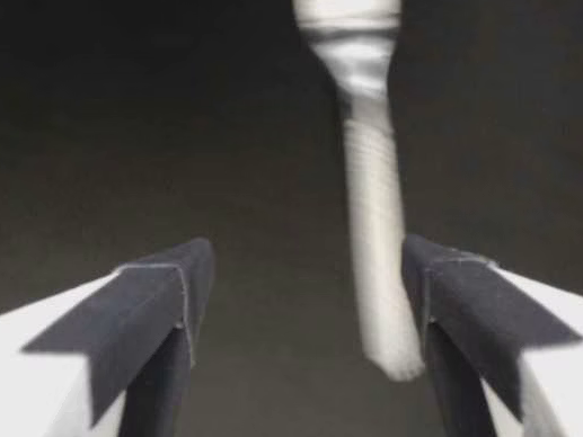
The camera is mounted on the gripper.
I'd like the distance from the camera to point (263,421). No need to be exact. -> 0.31 metres.
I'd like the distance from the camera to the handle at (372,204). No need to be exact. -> 0.26 metres.
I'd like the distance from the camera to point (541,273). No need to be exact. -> 0.29 metres.
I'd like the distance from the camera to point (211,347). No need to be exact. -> 0.29 metres.
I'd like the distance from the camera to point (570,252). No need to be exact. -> 0.29 metres.
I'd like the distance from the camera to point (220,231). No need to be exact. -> 0.27 metres.
